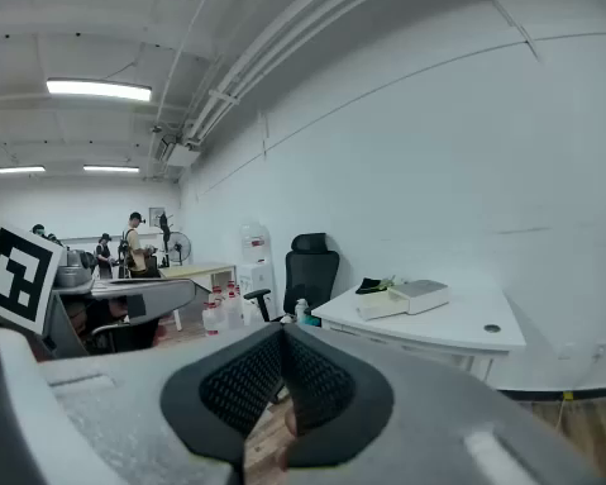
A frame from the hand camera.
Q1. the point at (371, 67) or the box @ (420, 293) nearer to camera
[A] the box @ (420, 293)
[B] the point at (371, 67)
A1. [A] the box @ (420, 293)

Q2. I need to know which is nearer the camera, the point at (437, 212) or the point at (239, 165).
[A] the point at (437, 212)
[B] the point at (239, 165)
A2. [A] the point at (437, 212)

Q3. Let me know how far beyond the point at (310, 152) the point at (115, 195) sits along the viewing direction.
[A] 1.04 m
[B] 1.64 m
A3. [B] 1.64 m

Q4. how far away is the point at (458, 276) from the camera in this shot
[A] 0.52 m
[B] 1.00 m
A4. [B] 1.00 m

